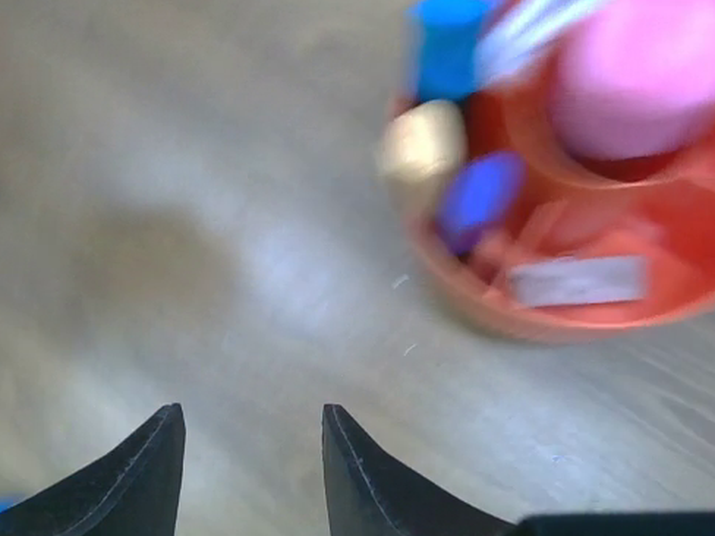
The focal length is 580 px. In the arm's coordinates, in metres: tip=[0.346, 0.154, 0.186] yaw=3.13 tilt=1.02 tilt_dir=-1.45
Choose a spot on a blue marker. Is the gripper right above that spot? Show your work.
Blue marker: at (452, 16)
Where the gripper would land: (330, 418)
Gap right in the picture: about 0.060 m
Gap up in the picture: about 0.128 m
Picture right, in the arm's axes = (cos(yaw), sin(yaw)) = (cos(3.13), sin(3.13)) = (-1.000, 0.012)
Picture up, in the arm's axes = (-sin(yaw), cos(yaw)) = (-0.012, -1.000)
Move = gap right * picture right + gap up * picture up = 0.060 * (-1.000, 0.012) + 0.128 * (-0.012, -1.000) = (-0.062, -0.127) m
Goal = tip + move = (0.346, 0.154) + (-0.062, -0.127) = (0.284, 0.027) m
Distance to move = sqrt((-0.062)^2 + (-0.127)^2) = 0.141 m
Lined up (within 0.02 m)? 0.141 >= 0.02, so no
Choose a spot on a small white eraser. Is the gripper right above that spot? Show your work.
Small white eraser: at (566, 280)
Where the gripper would land: (330, 418)
Gap right in the picture: about 0.116 m
Gap up in the picture: about 0.062 m
Picture right, in the arm's axes = (cos(yaw), sin(yaw)) = (cos(3.13), sin(3.13)) = (-1.000, 0.012)
Picture up, in the arm's axes = (-sin(yaw), cos(yaw)) = (-0.012, -1.000)
Move = gap right * picture right + gap up * picture up = 0.116 * (-1.000, 0.012) + 0.062 * (-0.012, -1.000) = (-0.117, -0.061) m
Goal = tip + move = (0.346, 0.154) + (-0.117, -0.061) = (0.229, 0.093) m
Distance to move = sqrt((-0.117)^2 + (-0.061)^2) = 0.132 m
Lined up (within 0.02 m)? 0.132 >= 0.02, so no
